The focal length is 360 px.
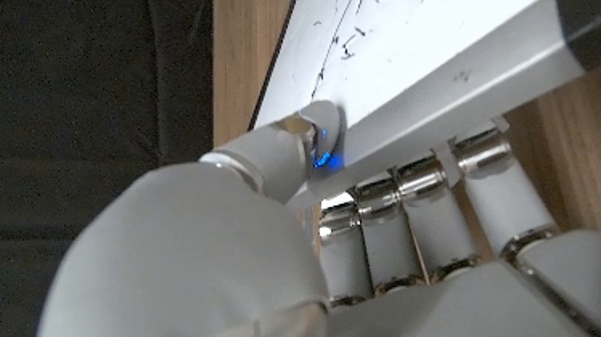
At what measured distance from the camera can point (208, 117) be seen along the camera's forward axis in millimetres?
629

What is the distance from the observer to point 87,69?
0.56m

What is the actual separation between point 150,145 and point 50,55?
0.16 metres

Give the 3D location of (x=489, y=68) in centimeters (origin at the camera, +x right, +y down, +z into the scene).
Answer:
(4.4, -2.1, 7.9)

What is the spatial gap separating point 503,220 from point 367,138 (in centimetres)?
4.5

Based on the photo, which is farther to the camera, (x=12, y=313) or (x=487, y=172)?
(x=12, y=313)

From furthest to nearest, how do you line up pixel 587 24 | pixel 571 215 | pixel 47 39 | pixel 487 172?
pixel 47 39 → pixel 571 215 → pixel 487 172 → pixel 587 24

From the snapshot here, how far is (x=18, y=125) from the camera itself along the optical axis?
49.2 cm

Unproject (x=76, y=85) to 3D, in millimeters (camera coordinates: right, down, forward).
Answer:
(-302, -102, 542)

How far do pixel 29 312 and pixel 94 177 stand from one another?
162mm

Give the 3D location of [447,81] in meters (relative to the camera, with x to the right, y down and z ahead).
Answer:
(0.038, -0.021, 0.089)

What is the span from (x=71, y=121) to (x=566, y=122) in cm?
56.2

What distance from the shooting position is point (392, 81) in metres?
0.11

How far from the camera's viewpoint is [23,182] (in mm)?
473

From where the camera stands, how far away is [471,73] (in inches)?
3.29

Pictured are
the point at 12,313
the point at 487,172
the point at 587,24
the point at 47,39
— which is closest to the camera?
the point at 587,24

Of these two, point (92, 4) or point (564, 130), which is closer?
point (564, 130)

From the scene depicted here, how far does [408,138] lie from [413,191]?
2.0 centimetres

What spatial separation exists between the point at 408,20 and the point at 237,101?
448 millimetres

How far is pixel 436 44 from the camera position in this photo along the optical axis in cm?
9.9

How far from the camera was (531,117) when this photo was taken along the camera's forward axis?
0.598ft

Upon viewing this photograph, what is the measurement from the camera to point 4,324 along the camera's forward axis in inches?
16.52

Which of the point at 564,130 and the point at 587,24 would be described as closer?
the point at 587,24
